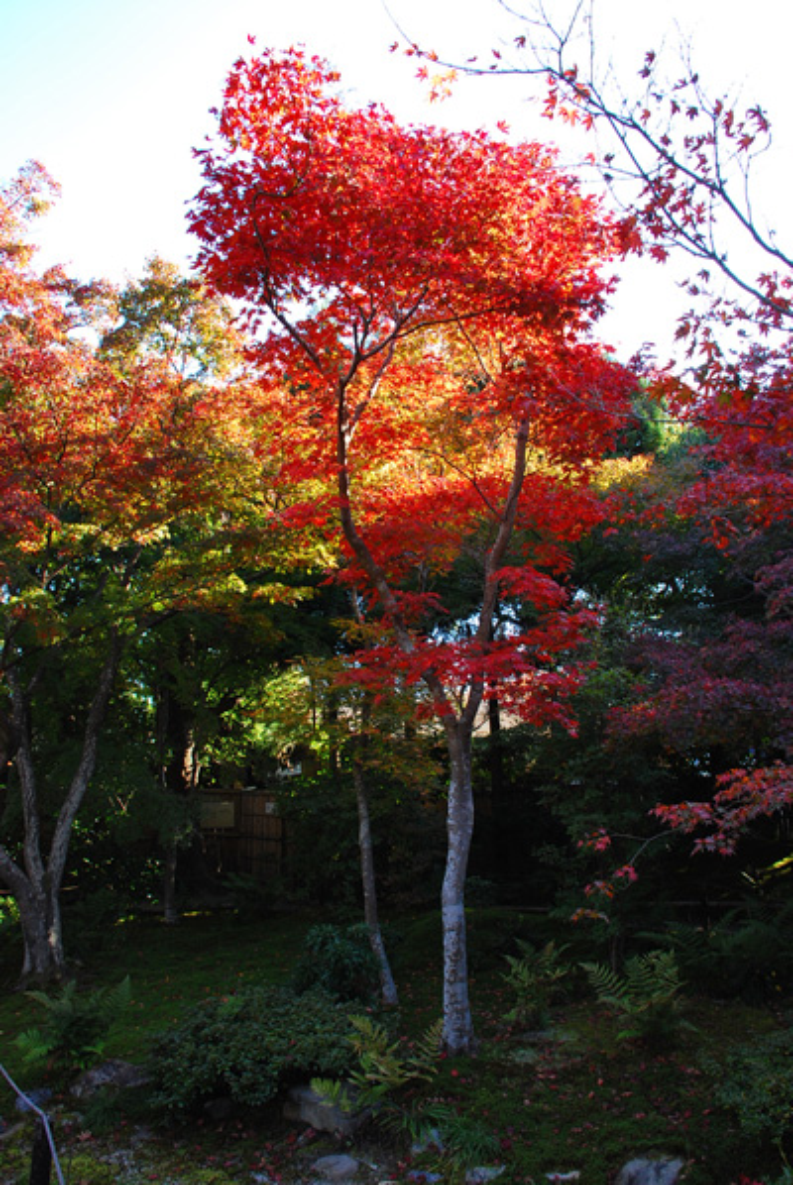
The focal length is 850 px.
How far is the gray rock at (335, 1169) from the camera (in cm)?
499.2
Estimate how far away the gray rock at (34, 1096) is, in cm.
619.9
